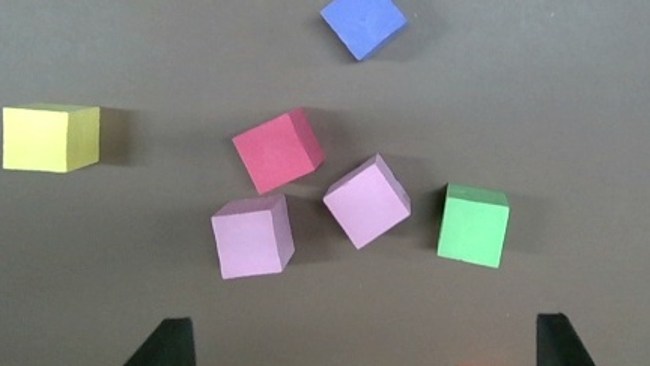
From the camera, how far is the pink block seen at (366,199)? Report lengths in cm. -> I'd estimate 55.0 centimetres.
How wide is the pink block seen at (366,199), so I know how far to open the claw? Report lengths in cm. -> Looks like 6.7 centimetres.
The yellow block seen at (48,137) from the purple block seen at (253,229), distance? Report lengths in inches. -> The distance is about 8.4 inches.
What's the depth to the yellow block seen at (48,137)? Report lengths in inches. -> 21.6 inches from the camera.
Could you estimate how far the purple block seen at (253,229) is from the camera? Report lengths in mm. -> Approximately 552 millimetres.
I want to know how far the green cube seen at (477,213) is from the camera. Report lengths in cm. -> 55.2 centimetres from the camera.
